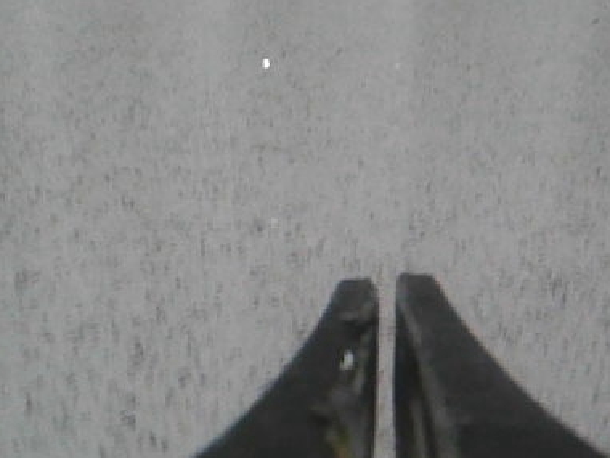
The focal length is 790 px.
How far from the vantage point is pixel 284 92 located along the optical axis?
407mm

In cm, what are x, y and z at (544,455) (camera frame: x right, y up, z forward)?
(2.0, -1.9, 6.8)

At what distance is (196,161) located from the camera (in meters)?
0.340

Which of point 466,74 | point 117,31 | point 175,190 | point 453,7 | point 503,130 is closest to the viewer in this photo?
point 175,190

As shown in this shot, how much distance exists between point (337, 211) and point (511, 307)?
0.081 meters

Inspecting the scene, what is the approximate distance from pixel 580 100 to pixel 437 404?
0.364 meters

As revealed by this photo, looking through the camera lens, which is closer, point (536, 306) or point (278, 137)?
point (536, 306)

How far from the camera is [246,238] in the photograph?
0.949 feet

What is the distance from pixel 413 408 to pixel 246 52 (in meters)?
0.389

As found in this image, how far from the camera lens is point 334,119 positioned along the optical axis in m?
0.379

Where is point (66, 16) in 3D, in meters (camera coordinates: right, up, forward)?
(-0.148, 0.133, 0.503)

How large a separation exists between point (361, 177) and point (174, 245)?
0.281 feet

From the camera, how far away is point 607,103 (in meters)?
0.402

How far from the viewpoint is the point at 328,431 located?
2.86 inches

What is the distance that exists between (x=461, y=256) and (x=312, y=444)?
217mm

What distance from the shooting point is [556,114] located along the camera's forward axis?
389mm

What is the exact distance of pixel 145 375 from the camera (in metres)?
0.230

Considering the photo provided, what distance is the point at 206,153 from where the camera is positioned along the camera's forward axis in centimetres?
34.7

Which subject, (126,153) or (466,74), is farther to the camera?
(466,74)

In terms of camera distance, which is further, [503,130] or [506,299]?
[503,130]

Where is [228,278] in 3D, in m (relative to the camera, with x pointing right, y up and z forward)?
(-0.025, -0.016, 0.269)

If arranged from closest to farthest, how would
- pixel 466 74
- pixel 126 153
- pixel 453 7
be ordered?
1. pixel 126 153
2. pixel 466 74
3. pixel 453 7
